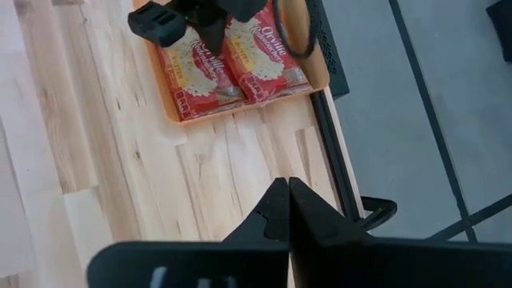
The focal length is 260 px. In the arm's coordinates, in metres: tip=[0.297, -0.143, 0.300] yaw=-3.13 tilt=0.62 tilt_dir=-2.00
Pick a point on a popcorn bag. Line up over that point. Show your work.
Popcorn bag: at (206, 93)
Where the gripper would land: (208, 193)
Gap right in the image: about -0.011 m
Gap up in the image: about 0.136 m
Image right, in the arm's axes = (cos(yaw), sin(yaw)) = (cos(-3.13), sin(-3.13)) = (-1.000, -0.012)
Image up, in the arm's axes = (-sin(yaw), cos(yaw)) = (0.012, -1.000)
Move = gap right * image right + gap up * image up = -0.011 * (-1.000, -0.012) + 0.136 * (0.012, -1.000) = (0.013, -0.136) m
Target = tip + move = (0.297, -0.143) + (0.013, -0.136) = (0.310, -0.279) m
Distance to move = sqrt(0.013^2 + (-0.136)^2) = 0.137 m
Already lined up (within 0.02 m)? 0.137 >= 0.02, so no
